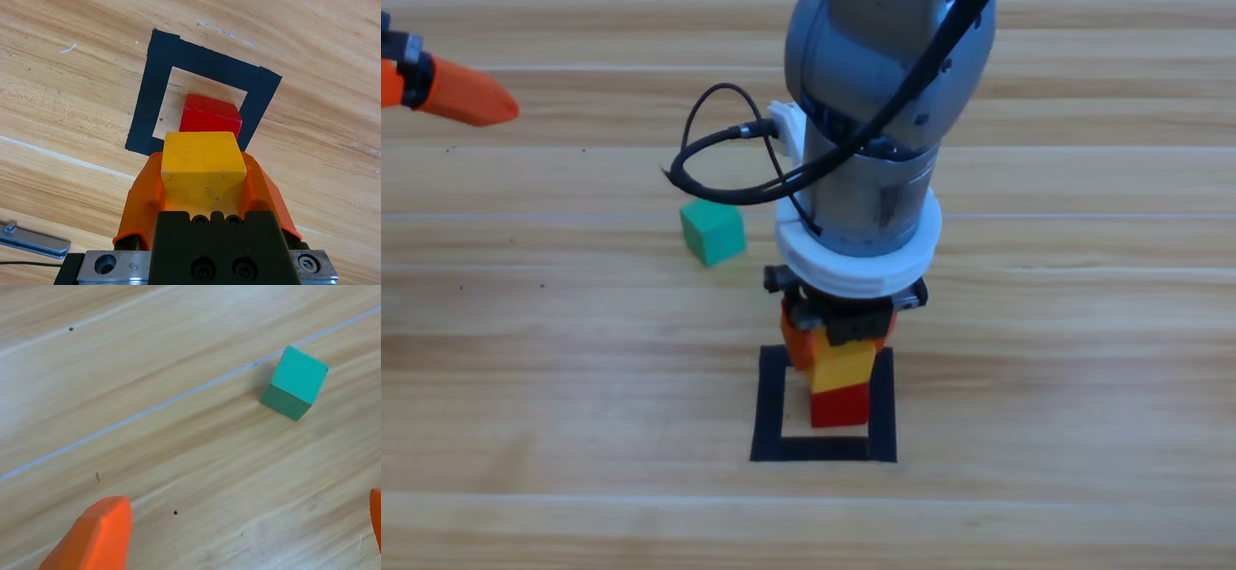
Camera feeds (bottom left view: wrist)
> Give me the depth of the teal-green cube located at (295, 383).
That's 33.1 centimeters.
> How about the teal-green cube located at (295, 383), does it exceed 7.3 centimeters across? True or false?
False.
